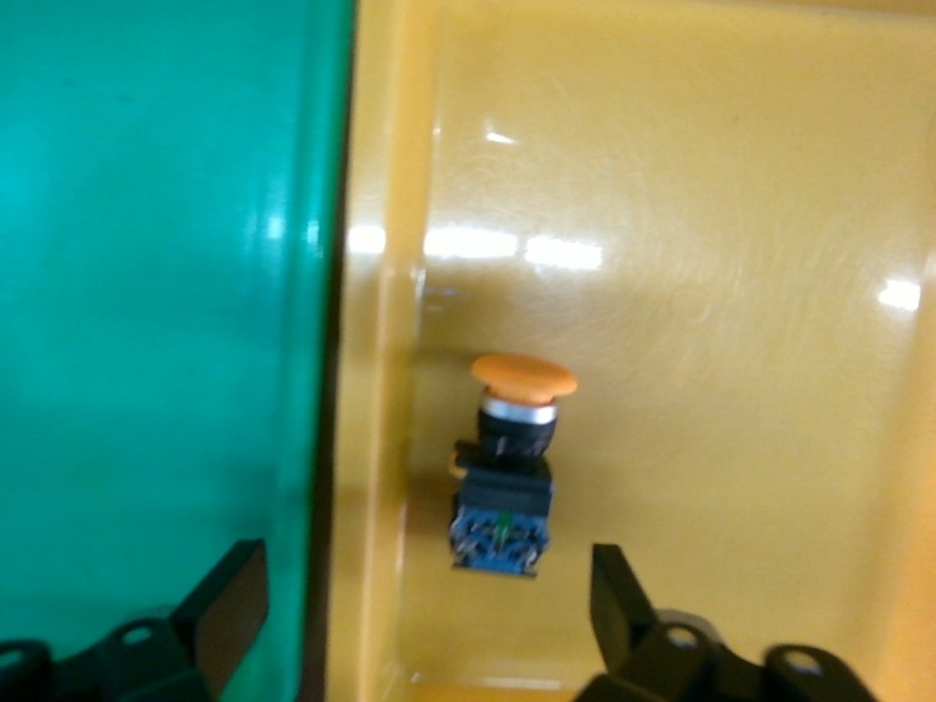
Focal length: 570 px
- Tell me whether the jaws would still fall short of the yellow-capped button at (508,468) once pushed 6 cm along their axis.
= no
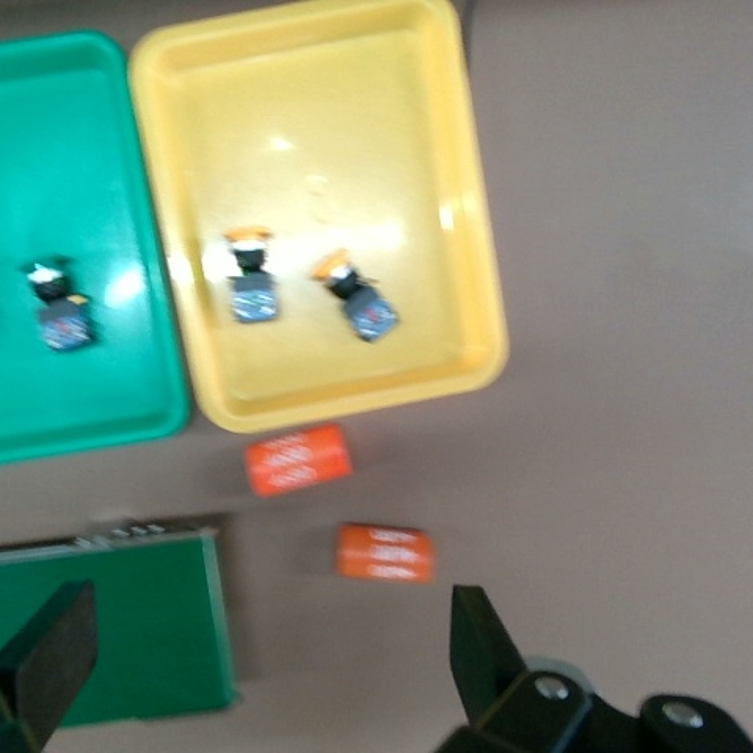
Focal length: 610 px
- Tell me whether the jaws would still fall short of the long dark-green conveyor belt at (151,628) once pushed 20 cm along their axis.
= yes
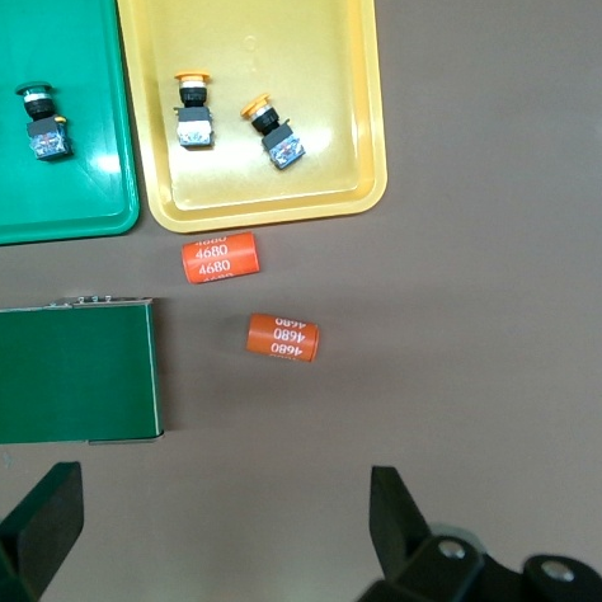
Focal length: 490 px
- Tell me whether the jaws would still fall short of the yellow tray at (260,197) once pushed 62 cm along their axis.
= no
